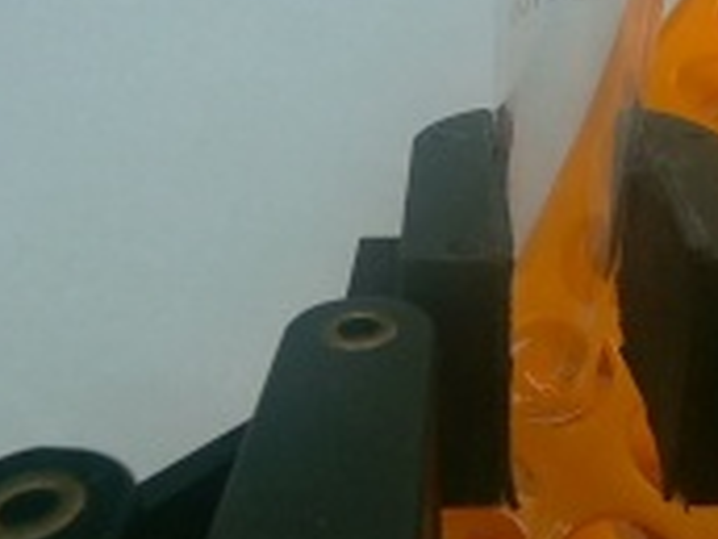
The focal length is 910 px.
Q: Is the spot at (2, 252) less than 30cm from the camera? Write 1 for yes and 0 for no.
A: 1
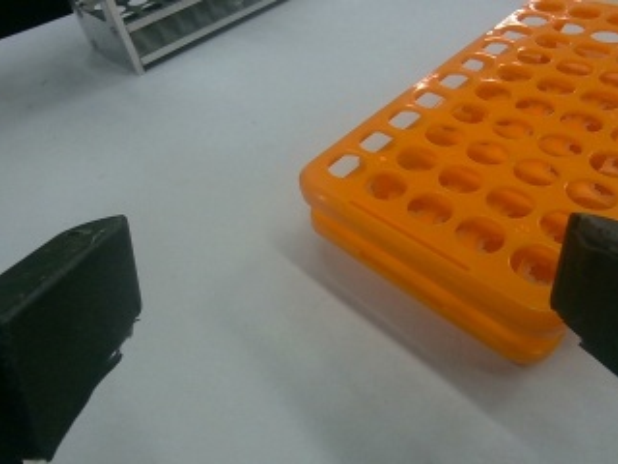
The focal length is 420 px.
Q: Is the orange rack near (532, 165) less than 9cm from the camera? Write 1 for yes and 0 for no.
A: 0
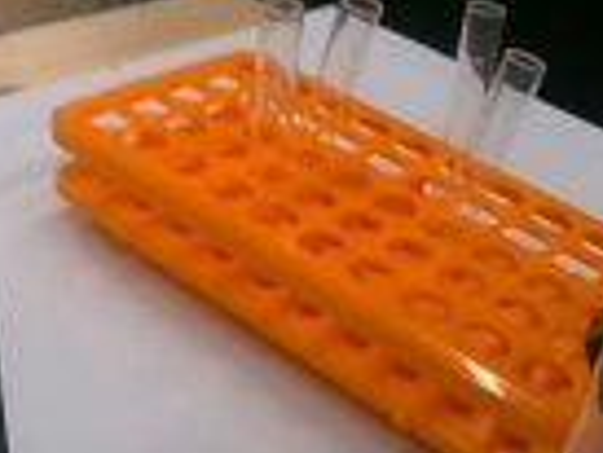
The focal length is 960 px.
Q: Is the orange rack near (358, 226) less than 20cm from the camera? Write 1 for yes and 0 for no.
A: 0
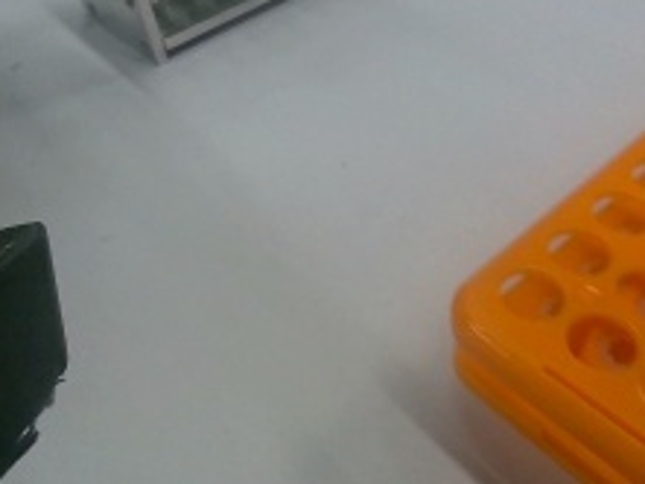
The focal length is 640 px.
Q: Is the white tabletop near (296, 223) less than 20cm from the camera? Write 1 for yes and 0 for no.
A: 0
